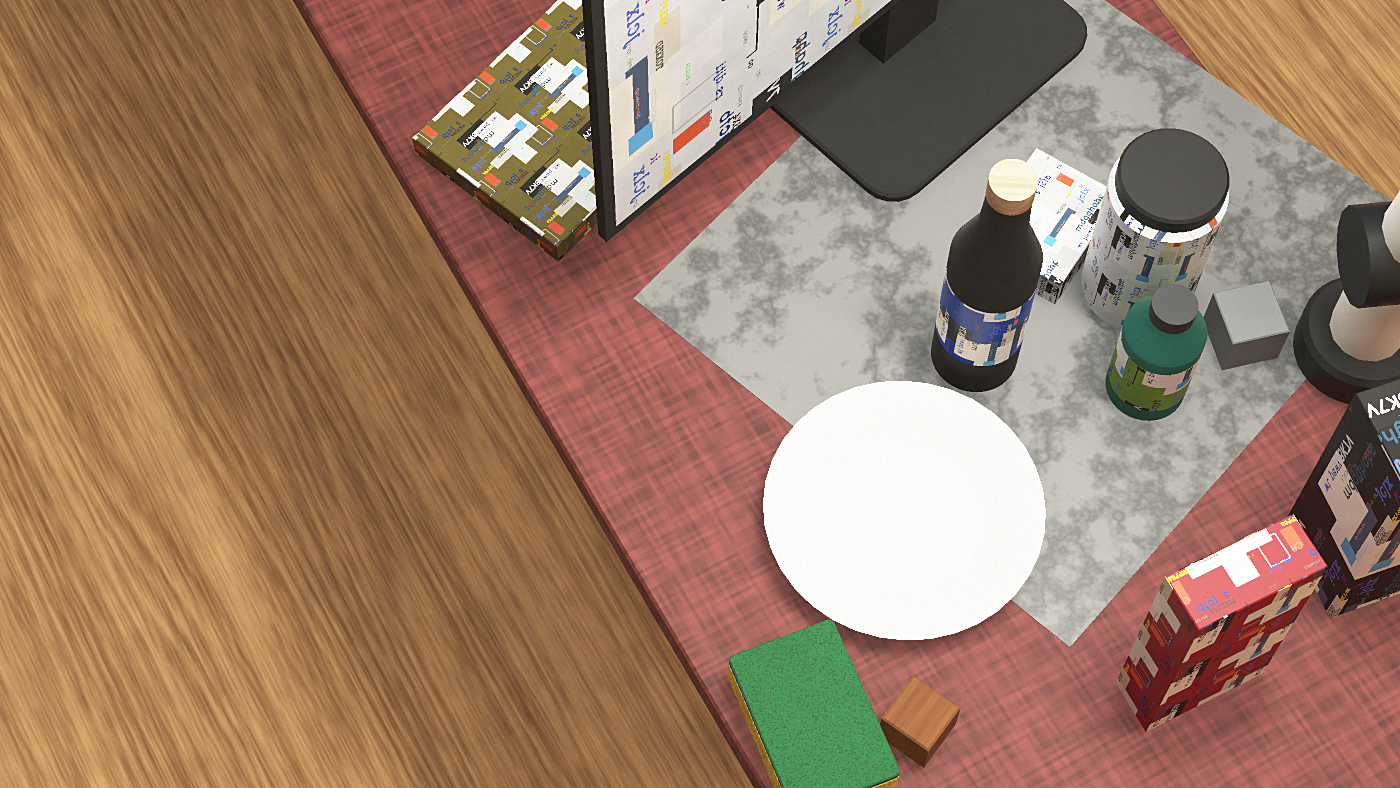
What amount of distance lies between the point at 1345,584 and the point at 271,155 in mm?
1365

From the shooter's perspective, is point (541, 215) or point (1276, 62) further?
point (1276, 62)

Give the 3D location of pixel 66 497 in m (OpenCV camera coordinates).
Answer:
(-0.617, 0.101, 2.386)

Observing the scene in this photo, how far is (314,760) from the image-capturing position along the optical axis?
226.9 centimetres

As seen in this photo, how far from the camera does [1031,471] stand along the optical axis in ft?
5.347

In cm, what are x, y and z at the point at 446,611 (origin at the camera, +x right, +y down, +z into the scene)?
(-24.2, 20.7, 233.5)

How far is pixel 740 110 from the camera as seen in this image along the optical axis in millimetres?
1627

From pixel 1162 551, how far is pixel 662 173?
16.37 inches

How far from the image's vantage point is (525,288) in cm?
171.6

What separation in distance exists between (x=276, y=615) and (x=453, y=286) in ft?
1.273

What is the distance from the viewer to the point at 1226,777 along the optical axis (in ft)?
5.120

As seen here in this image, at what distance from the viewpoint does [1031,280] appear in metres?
1.558

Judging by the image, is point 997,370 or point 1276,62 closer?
point 997,370

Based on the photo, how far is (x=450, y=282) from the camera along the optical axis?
2.492 meters

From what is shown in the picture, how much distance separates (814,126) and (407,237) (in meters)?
0.845

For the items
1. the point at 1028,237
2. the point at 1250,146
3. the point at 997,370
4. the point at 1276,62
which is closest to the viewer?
the point at 1028,237

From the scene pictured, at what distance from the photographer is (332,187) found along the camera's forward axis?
254.1cm
